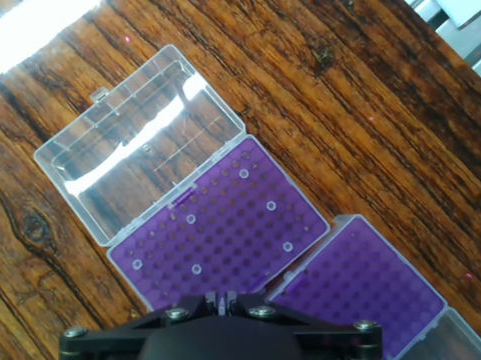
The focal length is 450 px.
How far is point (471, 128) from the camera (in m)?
0.342
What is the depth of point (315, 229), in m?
0.292
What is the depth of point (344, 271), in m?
0.291
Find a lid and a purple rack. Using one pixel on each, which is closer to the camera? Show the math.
Lid: pixel (124, 158), depth ≈ 33.8 cm
Purple rack: pixel (231, 231), depth ≈ 29.1 cm
Comparison: 29.1 < 33.8
Closer to the camera: purple rack
